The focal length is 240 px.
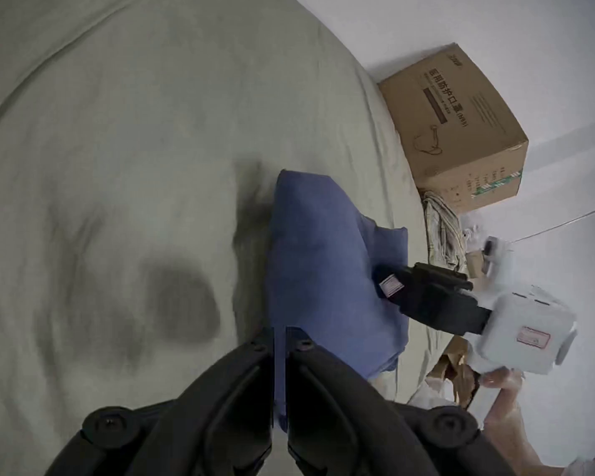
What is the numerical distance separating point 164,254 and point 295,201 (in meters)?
0.090

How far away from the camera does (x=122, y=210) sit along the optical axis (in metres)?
0.102

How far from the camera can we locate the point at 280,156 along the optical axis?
0.214 m

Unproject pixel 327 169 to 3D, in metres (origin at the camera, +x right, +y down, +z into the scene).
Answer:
(0.036, -0.081, 0.276)

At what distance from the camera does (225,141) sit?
16.8 centimetres

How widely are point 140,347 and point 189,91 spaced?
180 millimetres

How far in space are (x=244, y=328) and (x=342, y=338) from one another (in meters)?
0.070

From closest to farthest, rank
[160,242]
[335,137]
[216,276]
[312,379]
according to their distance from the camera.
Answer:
[312,379] < [160,242] < [216,276] < [335,137]

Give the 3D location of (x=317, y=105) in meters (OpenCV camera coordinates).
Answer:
(0.032, -0.195, 0.317)

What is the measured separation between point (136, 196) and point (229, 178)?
0.069 m

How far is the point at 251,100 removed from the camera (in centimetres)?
20.5

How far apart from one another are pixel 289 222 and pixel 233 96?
134mm

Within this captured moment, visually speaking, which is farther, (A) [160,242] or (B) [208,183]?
(B) [208,183]

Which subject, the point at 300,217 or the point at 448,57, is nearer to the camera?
the point at 300,217

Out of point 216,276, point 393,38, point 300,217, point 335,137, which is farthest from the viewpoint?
point 393,38

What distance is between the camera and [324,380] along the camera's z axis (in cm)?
6.8

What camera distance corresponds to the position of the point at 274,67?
0.261 metres

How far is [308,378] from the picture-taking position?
0.071 metres

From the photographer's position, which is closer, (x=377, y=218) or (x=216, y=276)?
(x=216, y=276)

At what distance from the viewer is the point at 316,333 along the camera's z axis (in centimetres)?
14.8

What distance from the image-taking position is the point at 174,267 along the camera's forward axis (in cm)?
11.8

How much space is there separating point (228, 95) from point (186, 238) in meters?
0.141

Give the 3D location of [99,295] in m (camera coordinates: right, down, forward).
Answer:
(-0.092, 0.028, 0.084)
